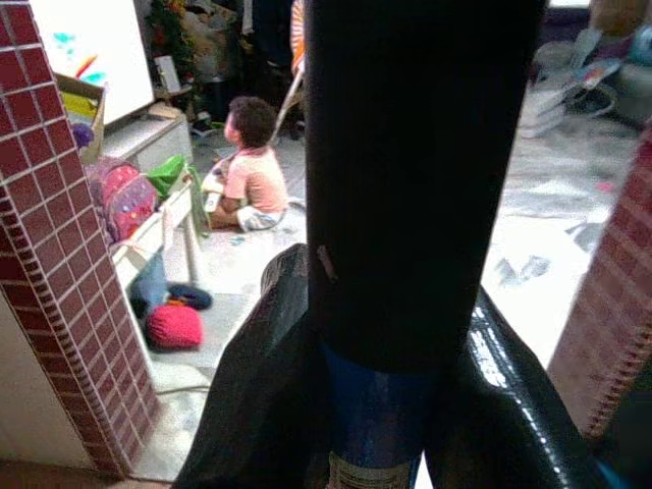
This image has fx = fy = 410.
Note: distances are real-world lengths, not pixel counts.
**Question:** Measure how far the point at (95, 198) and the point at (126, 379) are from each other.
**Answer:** 0.39 m.

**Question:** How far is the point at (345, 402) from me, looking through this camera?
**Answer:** 0.06 m.

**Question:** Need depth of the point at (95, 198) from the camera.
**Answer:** 0.90 m.

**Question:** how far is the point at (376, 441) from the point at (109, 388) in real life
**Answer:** 0.89 m.

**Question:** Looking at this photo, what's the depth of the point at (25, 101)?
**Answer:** 0.58 m.

